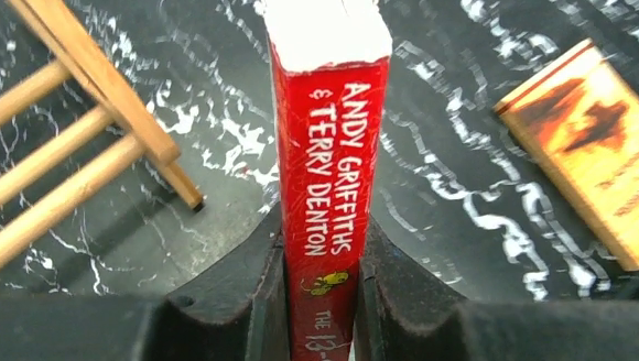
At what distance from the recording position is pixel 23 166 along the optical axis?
0.302 metres

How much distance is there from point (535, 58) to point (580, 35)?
0.060m

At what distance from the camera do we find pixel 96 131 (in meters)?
0.320

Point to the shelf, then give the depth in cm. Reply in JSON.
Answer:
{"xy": [47, 18], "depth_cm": 19.4}

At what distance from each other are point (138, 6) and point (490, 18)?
12.44 inches

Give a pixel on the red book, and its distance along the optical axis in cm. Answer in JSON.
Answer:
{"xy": [332, 139], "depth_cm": 7.7}

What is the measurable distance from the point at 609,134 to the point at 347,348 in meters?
0.377

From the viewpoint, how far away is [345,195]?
86mm

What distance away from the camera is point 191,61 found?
38.4 centimetres

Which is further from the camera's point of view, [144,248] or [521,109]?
[521,109]

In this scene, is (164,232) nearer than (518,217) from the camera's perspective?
Yes

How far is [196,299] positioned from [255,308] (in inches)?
0.41

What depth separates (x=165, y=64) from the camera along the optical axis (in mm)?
380

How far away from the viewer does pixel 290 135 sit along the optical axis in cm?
7.6

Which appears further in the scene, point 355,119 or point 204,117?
point 204,117

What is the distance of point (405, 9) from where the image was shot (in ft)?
1.397

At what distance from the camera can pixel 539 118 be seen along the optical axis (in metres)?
0.394

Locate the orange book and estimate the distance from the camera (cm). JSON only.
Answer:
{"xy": [609, 150], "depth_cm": 39.6}

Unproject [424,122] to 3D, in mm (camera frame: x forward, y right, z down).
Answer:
(400, 89, -49)

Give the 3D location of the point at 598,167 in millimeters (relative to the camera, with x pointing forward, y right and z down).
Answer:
(390, 234, -11)
